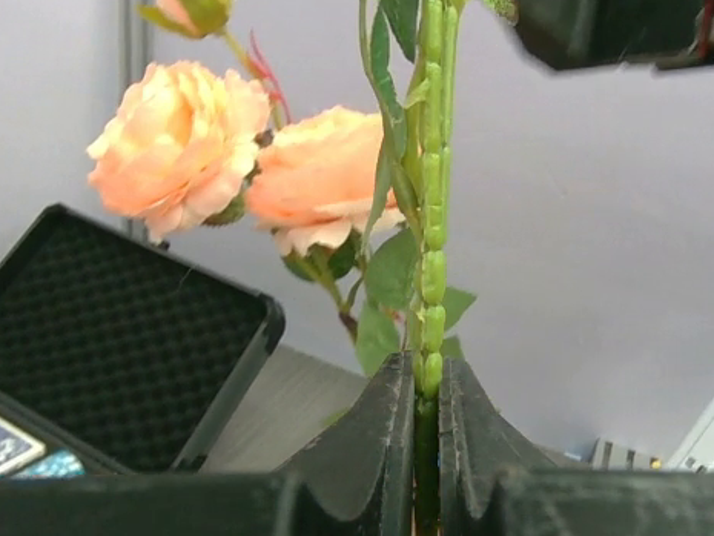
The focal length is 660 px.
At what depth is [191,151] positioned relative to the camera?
0.253 m

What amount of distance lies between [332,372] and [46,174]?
1.438ft

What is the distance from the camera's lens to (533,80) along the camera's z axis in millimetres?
726

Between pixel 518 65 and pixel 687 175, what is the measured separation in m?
0.222

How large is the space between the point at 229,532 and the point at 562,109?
75.4cm

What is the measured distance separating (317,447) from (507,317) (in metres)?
0.764

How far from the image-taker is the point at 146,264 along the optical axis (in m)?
0.752

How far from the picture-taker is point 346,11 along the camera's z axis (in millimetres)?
796

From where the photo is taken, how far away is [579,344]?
80.2 centimetres

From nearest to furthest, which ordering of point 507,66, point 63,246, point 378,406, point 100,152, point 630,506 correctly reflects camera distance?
point 630,506
point 378,406
point 100,152
point 507,66
point 63,246

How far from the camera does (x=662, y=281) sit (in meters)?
0.733

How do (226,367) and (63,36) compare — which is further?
(63,36)

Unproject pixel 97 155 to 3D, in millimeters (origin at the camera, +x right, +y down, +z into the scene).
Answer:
(-100, -44, 274)

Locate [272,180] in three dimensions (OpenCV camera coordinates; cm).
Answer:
(-3.1, -3.3, 25.5)

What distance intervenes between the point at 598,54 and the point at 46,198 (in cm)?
81.0

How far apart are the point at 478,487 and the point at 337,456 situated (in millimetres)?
22

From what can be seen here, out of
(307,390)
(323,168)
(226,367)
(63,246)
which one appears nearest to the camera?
(323,168)

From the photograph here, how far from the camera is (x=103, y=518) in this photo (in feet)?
0.111

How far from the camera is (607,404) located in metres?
0.811

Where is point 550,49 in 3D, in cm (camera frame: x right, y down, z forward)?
(6.8, -7.6, 22.7)

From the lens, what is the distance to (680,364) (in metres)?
0.753

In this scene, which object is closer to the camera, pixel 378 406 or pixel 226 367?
pixel 378 406

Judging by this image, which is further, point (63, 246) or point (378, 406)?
point (63, 246)
